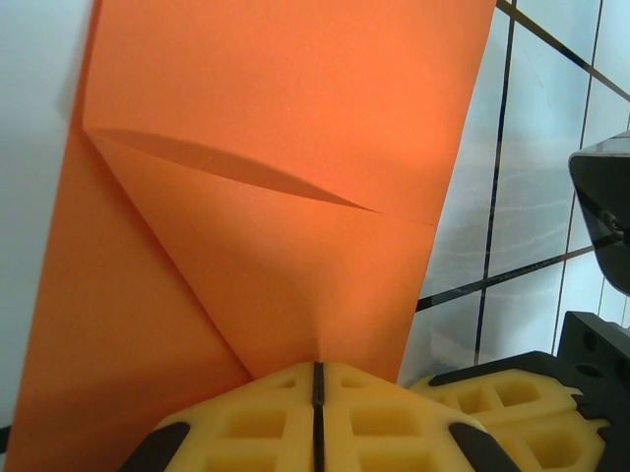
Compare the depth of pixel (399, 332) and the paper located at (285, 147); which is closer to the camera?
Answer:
The paper located at (285, 147)
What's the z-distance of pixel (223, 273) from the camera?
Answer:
7.6 cm
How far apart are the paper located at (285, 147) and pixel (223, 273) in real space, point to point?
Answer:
2.9 cm
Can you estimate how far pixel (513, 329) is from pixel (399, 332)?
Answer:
9.5 cm
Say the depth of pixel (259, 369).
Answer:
8.5 cm
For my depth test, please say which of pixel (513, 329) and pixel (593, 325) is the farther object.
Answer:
Pixel (513, 329)
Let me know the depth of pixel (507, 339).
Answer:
17.8 cm
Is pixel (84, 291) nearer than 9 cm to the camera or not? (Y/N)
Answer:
Y
